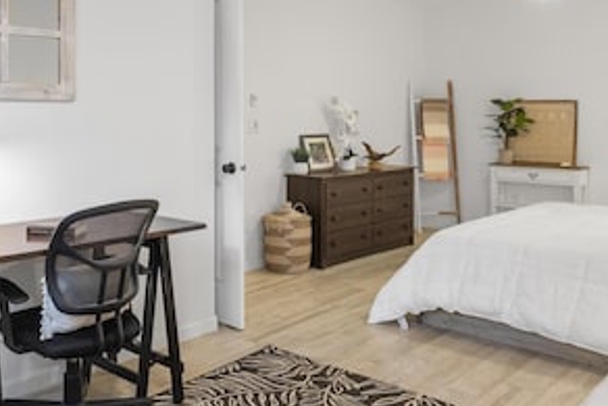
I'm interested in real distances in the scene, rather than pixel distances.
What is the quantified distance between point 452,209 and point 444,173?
1.35 feet

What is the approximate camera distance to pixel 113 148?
10.4 feet

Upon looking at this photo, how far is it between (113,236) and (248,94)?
3062mm

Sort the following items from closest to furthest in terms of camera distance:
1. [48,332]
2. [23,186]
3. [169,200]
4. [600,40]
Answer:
[48,332], [23,186], [169,200], [600,40]

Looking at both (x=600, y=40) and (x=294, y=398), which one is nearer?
(x=294, y=398)

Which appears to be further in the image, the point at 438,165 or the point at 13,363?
the point at 438,165

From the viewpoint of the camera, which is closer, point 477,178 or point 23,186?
point 23,186

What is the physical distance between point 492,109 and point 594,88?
92cm

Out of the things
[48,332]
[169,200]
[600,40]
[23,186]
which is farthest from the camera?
[600,40]

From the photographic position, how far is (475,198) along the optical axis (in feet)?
23.6

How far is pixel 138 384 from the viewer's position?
2.89m

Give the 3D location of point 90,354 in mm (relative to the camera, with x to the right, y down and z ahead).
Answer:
(-777, 551, 2322)

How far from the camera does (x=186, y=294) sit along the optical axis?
3673 millimetres

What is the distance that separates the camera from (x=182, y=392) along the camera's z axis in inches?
116

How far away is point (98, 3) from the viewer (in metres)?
2.99

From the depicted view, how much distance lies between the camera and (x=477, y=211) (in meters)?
7.20

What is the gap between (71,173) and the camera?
2980mm

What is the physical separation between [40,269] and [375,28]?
463 centimetres

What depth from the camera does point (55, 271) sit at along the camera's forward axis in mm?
2200

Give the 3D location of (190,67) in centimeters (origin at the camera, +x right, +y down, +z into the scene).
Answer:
(-64, -76, 353)

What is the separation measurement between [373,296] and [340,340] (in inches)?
36.9

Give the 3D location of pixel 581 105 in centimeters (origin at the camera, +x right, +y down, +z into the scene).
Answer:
(253, -95, 659)

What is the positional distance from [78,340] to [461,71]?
18.9ft
